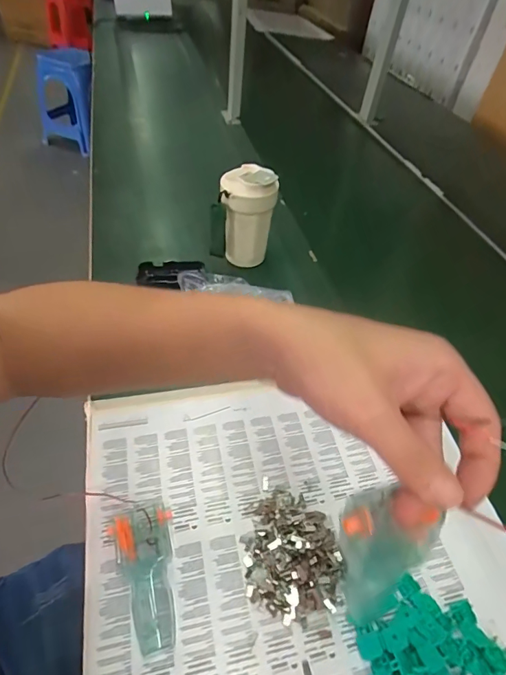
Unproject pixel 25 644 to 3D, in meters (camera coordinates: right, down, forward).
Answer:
(-0.229, 0.308, 0.416)

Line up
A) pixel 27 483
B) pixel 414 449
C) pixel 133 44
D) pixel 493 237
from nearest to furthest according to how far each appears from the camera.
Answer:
1. pixel 414 449
2. pixel 27 483
3. pixel 493 237
4. pixel 133 44

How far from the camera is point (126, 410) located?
516 millimetres

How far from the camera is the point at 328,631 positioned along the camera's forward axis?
0.376m

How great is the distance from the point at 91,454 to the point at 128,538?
11.4 cm

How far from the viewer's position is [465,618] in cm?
38.1

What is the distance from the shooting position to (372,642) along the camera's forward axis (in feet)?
1.190

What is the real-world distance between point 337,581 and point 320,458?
0.424 ft

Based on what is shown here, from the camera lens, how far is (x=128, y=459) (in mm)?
472

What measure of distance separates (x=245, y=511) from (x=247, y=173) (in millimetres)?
499

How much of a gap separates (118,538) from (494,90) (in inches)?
70.51

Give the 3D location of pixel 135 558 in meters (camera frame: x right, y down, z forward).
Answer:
(-0.110, 0.208, 0.390)

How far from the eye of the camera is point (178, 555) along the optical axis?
1.341ft

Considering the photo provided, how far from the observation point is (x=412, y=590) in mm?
395

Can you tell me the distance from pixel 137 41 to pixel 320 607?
6.874 ft

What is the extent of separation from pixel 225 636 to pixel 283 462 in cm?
17.6

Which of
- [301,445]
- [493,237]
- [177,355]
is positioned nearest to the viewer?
[177,355]

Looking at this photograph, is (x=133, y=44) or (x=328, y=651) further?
(x=133, y=44)

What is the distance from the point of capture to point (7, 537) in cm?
115.1

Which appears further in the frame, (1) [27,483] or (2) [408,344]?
(1) [27,483]

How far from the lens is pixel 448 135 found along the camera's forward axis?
1458 mm

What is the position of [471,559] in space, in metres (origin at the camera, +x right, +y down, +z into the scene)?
(0.225, 0.230, 0.428)

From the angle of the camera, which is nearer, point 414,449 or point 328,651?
point 414,449
